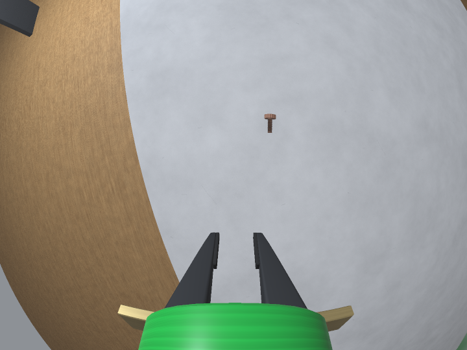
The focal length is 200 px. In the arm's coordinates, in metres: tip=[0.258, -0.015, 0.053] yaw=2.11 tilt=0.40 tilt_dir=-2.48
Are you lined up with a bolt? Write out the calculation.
Bolt: pixel (270, 121)
Spot straight below the gripper: (241, 197)
Gap right in the picture ≈ 0.036 m
Gap up in the picture ≈ 0.096 m
Picture right, in the arm's axes = (cos(yaw), sin(yaw)) = (cos(2.11), sin(2.11)) = (-0.513, 0.858)
Picture up, in the arm's axes = (-sin(yaw), cos(yaw)) = (-0.858, -0.513)
Move = gap right × picture right + gap up × picture up = 0.036 × (-0.513, 0.858) + 0.096 × (-0.858, -0.513) = (-0.101, -0.018) m
Goal = tip + move = (0.258, -0.015) + (-0.101, -0.018) = (0.157, -0.033) m
Distance to move = √((-0.101)² + (-0.018)²) = 0.103 m
Lined up (within 0.02 m)? 0.103 ≥ 0.02, so no
